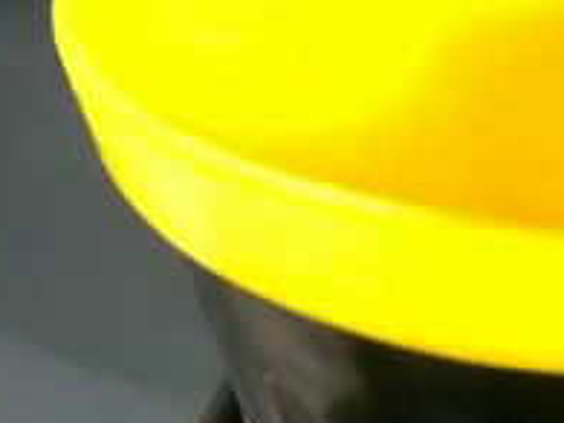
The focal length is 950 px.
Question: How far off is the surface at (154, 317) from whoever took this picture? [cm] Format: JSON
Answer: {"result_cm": 33.0}

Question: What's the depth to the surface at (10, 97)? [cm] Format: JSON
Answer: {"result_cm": 41.2}

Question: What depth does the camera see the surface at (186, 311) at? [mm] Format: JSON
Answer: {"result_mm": 331}

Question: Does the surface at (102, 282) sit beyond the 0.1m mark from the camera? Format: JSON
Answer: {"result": true}

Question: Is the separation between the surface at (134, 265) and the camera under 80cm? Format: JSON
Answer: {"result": true}

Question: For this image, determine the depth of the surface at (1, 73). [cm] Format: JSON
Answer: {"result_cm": 42.3}

